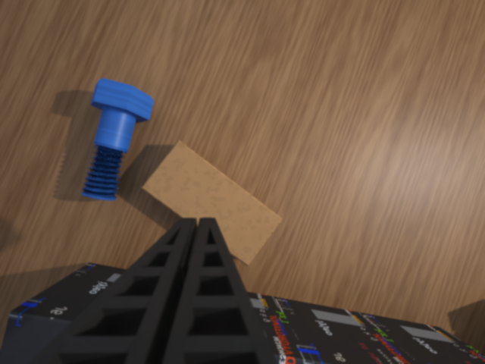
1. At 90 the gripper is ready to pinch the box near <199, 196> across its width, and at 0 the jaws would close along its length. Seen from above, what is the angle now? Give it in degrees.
approx. 37 deg
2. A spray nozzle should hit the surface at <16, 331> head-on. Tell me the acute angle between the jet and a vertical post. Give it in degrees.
approx. 0 deg
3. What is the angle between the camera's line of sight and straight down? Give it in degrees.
approx. 6 deg
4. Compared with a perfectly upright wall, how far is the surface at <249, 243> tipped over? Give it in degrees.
approx. 90 deg
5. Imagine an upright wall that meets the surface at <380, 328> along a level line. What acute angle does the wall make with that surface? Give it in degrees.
approx. 0 deg
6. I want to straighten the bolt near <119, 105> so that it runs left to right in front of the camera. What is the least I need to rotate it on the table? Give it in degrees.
approx. 77 deg
